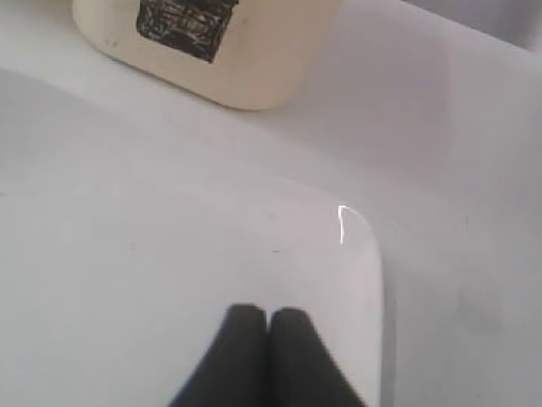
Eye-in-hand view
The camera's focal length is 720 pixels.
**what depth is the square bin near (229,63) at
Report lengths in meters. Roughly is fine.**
Roughly 0.44 meters

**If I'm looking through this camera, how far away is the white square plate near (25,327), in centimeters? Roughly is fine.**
Roughly 30 centimeters

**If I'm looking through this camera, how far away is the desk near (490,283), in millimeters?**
Roughly 424 millimeters

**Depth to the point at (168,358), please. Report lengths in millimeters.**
Roughly 313 millimeters

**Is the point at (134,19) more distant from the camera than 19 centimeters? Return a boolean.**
True

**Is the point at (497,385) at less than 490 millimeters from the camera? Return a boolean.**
True

